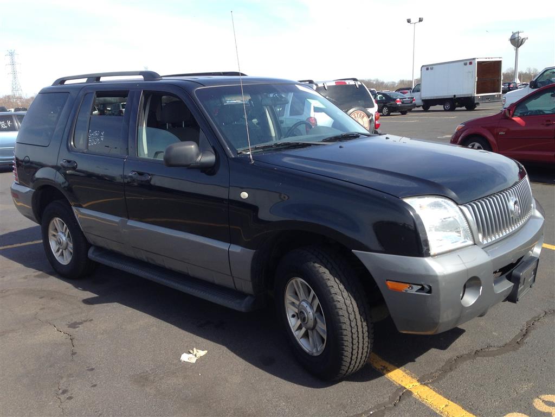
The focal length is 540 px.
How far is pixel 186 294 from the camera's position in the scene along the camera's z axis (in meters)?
5.20

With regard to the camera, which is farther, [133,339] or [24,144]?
[24,144]

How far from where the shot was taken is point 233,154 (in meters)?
3.84

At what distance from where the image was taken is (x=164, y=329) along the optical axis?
4.39 meters

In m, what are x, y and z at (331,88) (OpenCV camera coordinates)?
(1.27, -2.80, 12.59)

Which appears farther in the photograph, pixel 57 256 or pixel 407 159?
pixel 57 256

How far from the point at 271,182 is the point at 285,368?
1270 millimetres

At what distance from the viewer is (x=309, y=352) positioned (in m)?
3.52

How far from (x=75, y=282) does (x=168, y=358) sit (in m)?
2.28

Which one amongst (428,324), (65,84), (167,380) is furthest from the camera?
(65,84)

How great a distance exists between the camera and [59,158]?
17.6ft

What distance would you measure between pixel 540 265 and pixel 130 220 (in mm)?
3868

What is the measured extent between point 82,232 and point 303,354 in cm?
288

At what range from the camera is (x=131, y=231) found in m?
4.60

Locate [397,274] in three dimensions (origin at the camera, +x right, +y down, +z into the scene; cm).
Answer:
(66, 36, 296)

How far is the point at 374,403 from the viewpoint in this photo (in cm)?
318

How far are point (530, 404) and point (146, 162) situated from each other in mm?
3212

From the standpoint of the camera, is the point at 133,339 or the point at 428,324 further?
the point at 133,339

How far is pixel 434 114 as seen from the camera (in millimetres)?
32281

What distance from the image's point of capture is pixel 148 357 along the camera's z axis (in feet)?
12.9

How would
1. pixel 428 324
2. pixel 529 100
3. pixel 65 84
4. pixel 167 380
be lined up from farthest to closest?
1. pixel 529 100
2. pixel 65 84
3. pixel 167 380
4. pixel 428 324

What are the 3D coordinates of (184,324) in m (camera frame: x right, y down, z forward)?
(-0.77, 0.96, 4.45)

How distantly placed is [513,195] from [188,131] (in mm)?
2404
